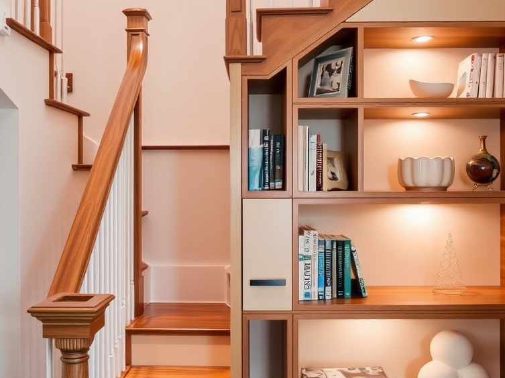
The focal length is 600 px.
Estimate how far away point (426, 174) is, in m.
2.26
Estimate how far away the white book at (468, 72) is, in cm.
228.3
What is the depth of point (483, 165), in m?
2.31
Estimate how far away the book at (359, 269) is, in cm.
230.5
